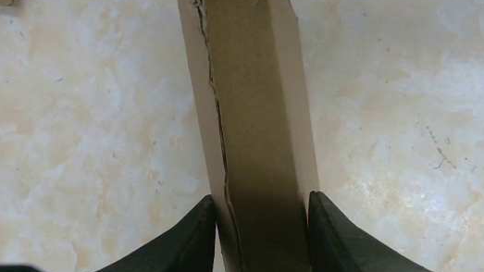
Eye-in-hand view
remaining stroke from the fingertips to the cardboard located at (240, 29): 1.4 in
